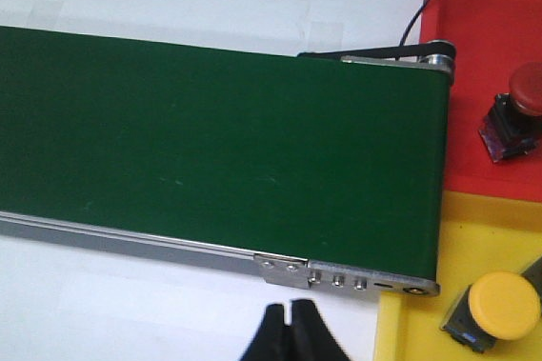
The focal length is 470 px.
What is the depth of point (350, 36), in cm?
43.0
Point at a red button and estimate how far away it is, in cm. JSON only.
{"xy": [540, 86], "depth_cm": 30.9}
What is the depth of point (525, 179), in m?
0.367
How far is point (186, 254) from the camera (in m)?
0.314
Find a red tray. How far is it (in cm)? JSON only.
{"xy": [500, 31], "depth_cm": 41.7}
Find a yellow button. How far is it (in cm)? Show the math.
Position in the image: (504, 303)
Opposite edges: (481, 327), (527, 281)
Size in the image = sqrt((527 - 481)^2 + (327 - 281)^2) = 65 px
Actual size ≈ 3.8 cm
Depth = focal length * actual size / size in the image = 470 * 3.8 / 65 = 27.5 cm
